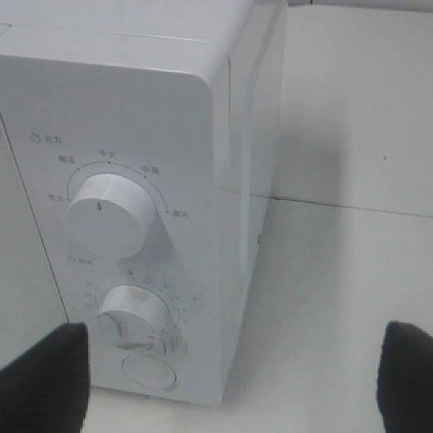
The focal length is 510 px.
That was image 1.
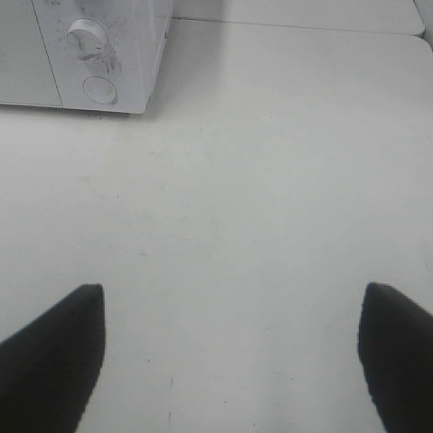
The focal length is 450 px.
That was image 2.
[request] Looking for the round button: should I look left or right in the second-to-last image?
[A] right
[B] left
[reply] [B] left
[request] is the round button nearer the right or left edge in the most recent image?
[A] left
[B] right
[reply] [A] left
